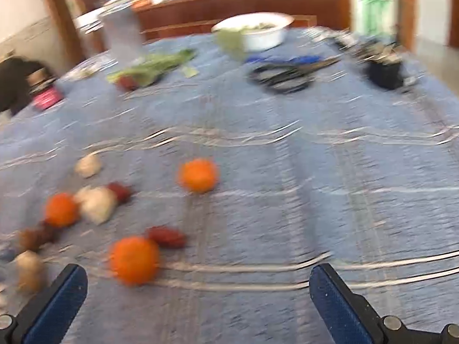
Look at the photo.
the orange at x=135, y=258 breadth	0.035 metres
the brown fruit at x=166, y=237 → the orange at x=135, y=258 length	0.034 metres
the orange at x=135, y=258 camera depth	0.172 metres
